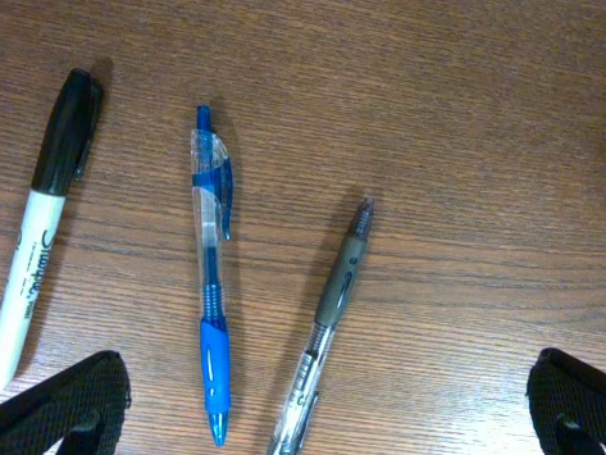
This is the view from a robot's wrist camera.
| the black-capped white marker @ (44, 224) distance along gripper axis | 7.5 cm |
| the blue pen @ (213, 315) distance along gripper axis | 6.7 cm |
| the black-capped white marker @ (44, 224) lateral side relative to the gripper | left |
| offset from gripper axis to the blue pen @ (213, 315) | 5.0 cm to the left; 3.7 cm down |
